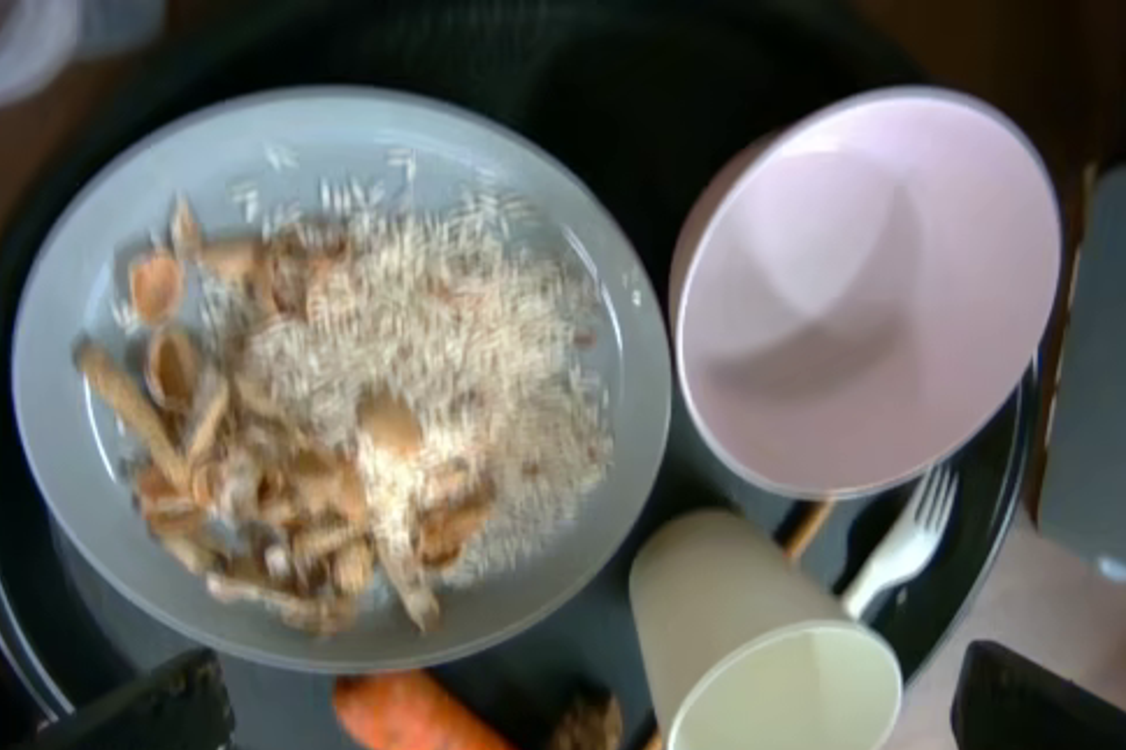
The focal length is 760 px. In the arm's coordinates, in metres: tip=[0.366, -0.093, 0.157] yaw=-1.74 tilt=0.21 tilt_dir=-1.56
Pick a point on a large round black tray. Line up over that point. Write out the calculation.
Large round black tray: at (646, 82)
Where the gripper would land: (494, 331)
Gap right in the image ≈ 0.049 m
Gap up in the image ≈ 0.070 m
Image right, in the arm's axes = (cos(yaw), sin(yaw)) = (cos(-1.74), sin(-1.74)) = (-0.168, -0.986)
Image up, in the arm's axes = (-sin(yaw), cos(yaw)) = (0.986, -0.168)
Move = gap right × image right + gap up × image up = 0.049 × (-0.168, -0.986) + 0.070 × (0.986, -0.168) = (0.061, -0.060) m
New position = tip + move = (0.366, -0.093) + (0.061, -0.060) = (0.427, -0.153) m
Distance to move = √(0.061² + (-0.060)²) = 0.086 m
Lined up before the move (within 0.02 m)? 0.086 ≥ 0.02, so no
